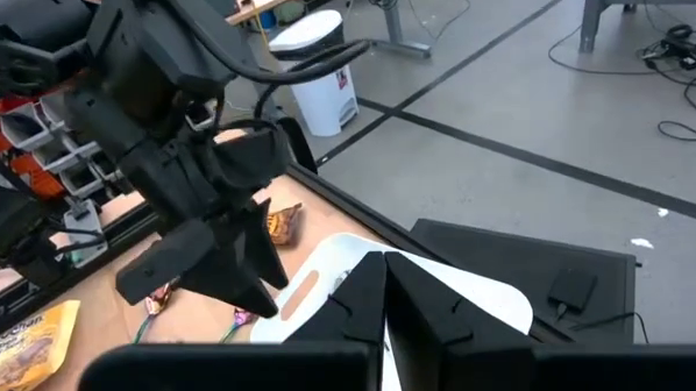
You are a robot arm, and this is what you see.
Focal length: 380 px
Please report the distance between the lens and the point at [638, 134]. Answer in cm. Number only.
171
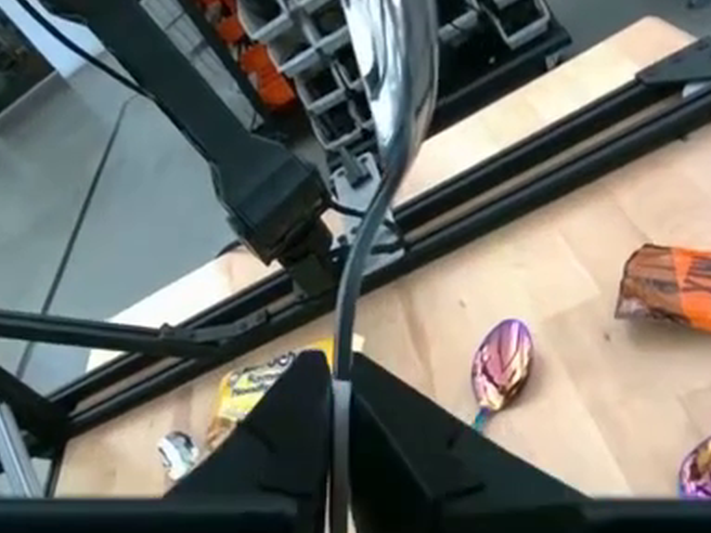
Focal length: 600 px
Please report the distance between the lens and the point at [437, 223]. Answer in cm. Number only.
58
